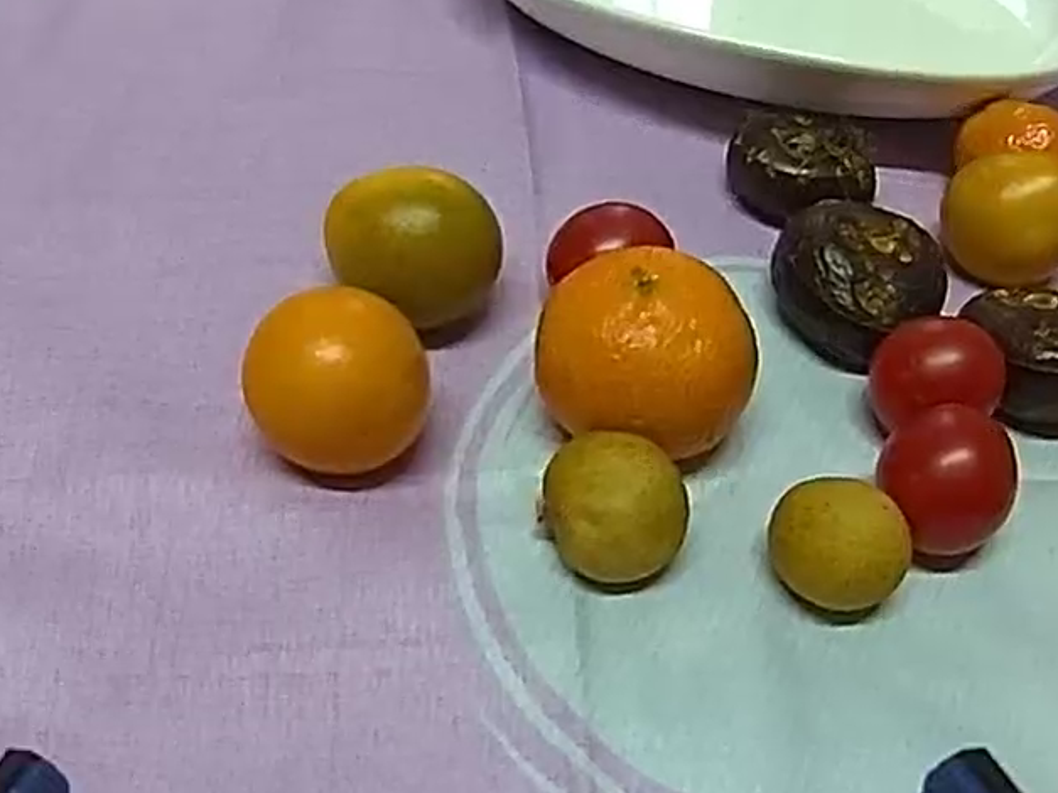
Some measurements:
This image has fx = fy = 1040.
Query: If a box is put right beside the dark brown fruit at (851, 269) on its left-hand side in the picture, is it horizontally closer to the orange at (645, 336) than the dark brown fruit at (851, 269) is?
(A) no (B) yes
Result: B
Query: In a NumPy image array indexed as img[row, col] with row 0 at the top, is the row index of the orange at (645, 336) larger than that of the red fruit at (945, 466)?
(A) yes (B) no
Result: B
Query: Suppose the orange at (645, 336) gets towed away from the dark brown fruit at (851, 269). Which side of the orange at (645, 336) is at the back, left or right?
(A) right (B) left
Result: A
